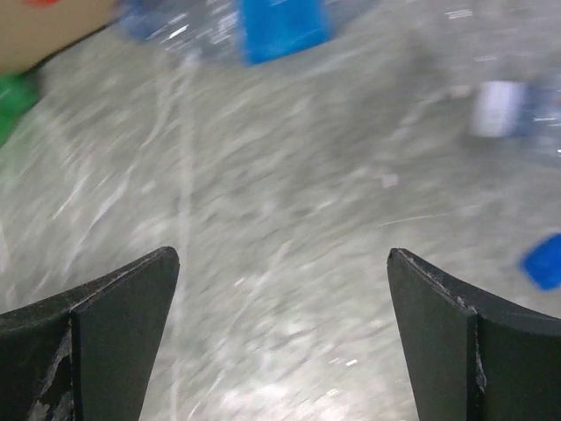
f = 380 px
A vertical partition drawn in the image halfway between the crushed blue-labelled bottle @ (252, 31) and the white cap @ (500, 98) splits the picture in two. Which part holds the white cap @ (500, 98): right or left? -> Right.
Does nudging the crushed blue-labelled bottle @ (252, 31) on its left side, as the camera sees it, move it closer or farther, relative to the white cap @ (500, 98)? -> Closer.
